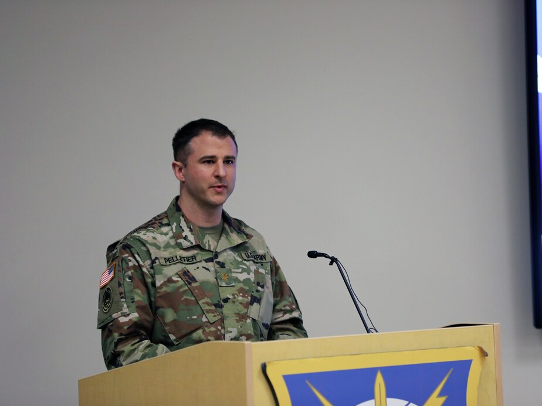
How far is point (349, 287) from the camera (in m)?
6.259
